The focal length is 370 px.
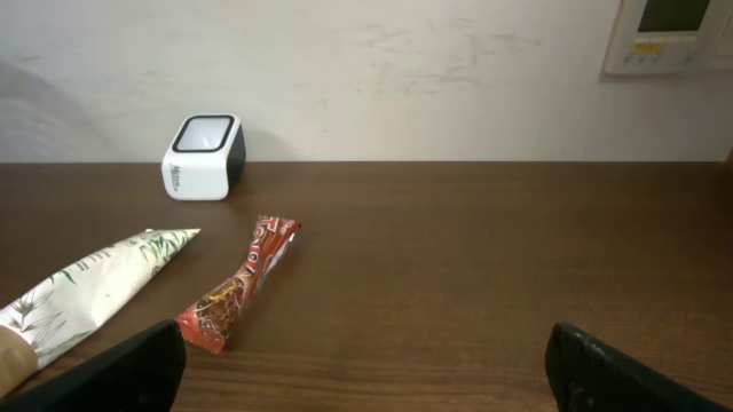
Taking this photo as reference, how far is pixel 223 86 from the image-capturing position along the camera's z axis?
58.8 centimetres

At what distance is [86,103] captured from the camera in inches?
23.93

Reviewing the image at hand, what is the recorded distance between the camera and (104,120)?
0.621 metres

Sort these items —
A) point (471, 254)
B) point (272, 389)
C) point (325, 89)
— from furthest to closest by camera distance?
point (325, 89) → point (471, 254) → point (272, 389)

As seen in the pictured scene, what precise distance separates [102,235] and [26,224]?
11.8cm

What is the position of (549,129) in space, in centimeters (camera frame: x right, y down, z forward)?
(30.6, -12.3, 60.7)

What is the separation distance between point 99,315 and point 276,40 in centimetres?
42.5

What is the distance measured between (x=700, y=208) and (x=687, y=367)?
12.37 inches

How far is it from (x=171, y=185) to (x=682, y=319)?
595mm

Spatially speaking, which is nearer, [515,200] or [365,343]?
[365,343]

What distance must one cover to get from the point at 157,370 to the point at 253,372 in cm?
22.6

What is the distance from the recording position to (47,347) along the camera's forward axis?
0.974 feet

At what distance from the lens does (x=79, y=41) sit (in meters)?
0.562

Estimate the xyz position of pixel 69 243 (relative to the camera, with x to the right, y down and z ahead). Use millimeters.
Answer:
(-352, 46, 440)

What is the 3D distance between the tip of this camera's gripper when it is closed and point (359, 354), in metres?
0.223

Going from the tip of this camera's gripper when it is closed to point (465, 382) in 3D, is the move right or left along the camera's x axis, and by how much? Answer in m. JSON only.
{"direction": "right", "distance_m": 0.077}

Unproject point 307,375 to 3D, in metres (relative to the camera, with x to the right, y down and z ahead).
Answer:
(-0.043, 0.131, 0.283)

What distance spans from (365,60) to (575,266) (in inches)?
15.72

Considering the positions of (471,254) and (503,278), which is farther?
(471,254)

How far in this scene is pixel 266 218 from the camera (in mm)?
420

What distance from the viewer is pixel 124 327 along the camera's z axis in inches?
12.83

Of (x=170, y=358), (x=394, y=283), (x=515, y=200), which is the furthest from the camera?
(x=515, y=200)

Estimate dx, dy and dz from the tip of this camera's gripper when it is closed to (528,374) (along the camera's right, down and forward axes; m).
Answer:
(0.126, 0.095, 0.187)

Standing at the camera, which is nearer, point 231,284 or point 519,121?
point 231,284

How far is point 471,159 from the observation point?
2.092 feet

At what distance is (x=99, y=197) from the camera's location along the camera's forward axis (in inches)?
21.32

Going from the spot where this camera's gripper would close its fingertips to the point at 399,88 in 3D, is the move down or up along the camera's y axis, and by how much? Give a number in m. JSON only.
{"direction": "up", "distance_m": 0.216}
